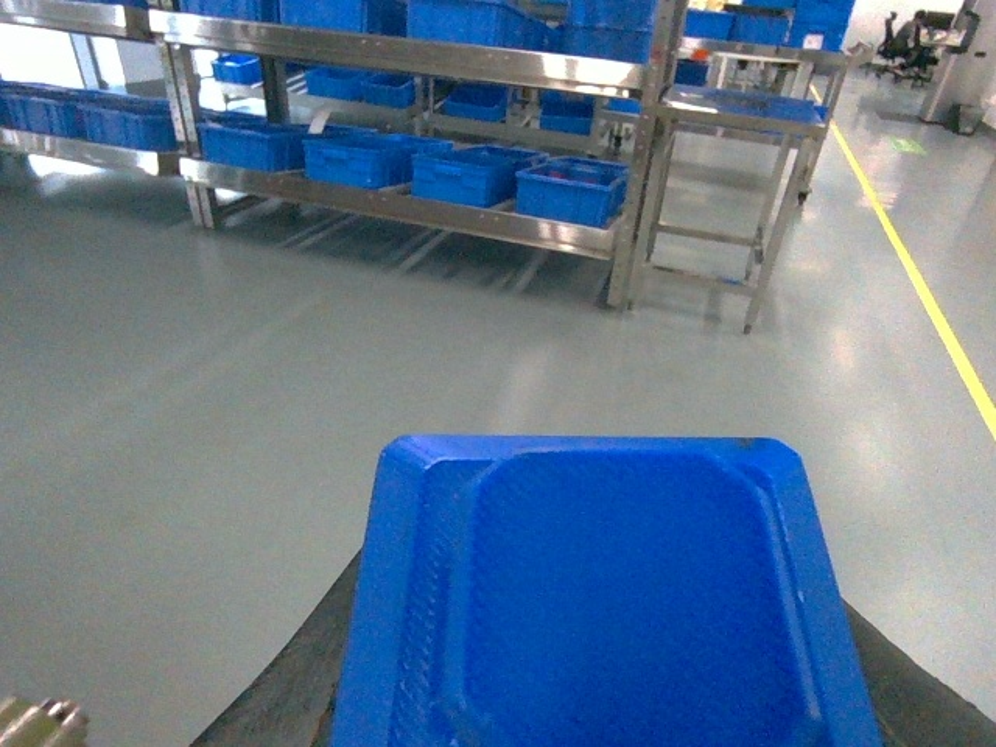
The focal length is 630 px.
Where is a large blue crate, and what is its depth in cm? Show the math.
Position in the image: (579, 592)
Endpoints: (357, 591), (838, 591)
Size in pixels = 838 − 357 = 481 px
Physical size ≈ 5.0 cm
Depth = focal length × physical size / size in pixels = 630 × 5.0 / 481 = 6.5 cm
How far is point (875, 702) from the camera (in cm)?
6.3
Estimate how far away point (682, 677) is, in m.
0.06
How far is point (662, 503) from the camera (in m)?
0.07
